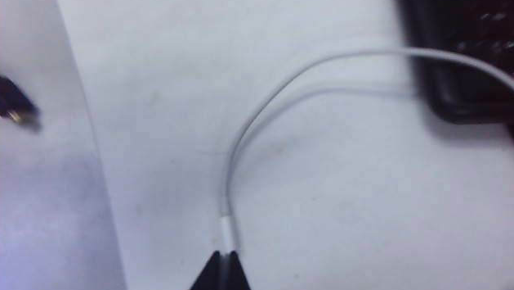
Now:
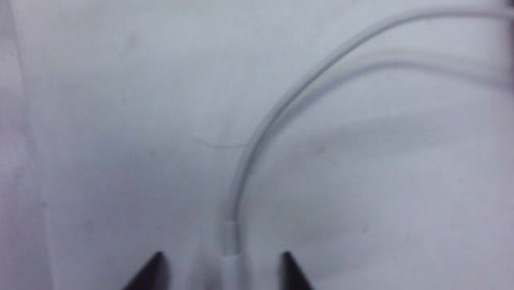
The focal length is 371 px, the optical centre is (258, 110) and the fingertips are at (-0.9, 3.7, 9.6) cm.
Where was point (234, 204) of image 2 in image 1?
[225, 186]
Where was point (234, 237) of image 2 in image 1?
[227, 206]
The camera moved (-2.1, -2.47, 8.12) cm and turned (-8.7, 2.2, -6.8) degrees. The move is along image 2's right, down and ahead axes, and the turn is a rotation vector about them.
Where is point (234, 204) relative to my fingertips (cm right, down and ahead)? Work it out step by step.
Match in image 1: (225, 186)
Lens distortion: small
Corrected for the turn = (225, 186) rotated by (8.7, -2.2, 6.8) degrees = (206, 124)
Shift in y = 124 - 204 = -80 px
Pixels from centre = 124 - 110 = 14 px
Depth = (focal length * move down - pixels from centre * move ahead) / shift = (371 * (-2.47) - 14 * 8.12) / (-80) = (-916.37 - 113.68) / (-80) = -1030.05 / (-80) = 12.9 cm
Right of the camera = (x - centre x) * depth / focal length = (234 - 258) * 12.9 / 371 = -0.8 cm
Down from the camera = (y - centre y) * depth / focal length = (204 - 110) * 12.9 / 371 = 3.3 cm
Offset = (right, down, depth) - fingertips = (-0.8, 3.3, 12.9) - (-0.9, 3.7, 9.6) = (0.1, -0.4, 3.3) cm
Between the fingers? no
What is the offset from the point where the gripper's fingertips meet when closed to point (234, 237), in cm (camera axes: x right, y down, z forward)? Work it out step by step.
Match in image 1: (227, 206)
Lens distortion: small
Corrected for the turn = (227, 206) rotated by (8.7, -2.2, 6.8) degrees = (206, 143)
Shift in y = 143 - 237 = -94 px
Pixels from centre = 143 - 110 = 33 px
Depth = (focal length * move down - pixels from centre * move ahead) / shift = (371 * (-2.47) - 33 * 8.12) / (-94) = (-916.37 - 267.96) / (-94) = -1184.33 / (-94) = 12.6 cm
Right of the camera = (x - centre x) * depth / focal length = (234 - 258) * 12.6 / 371 = -0.8 cm
Down from the camera = (y - centre y) * depth / focal length = (237 - 110) * 12.6 / 371 = 4.3 cm
Offset = (right, down, depth) - fingertips = (-0.8, 4.3, 12.6) - (-0.9, 3.7, 9.6) = (0.1, 0.6, 3.0) cm
Between the fingers? no
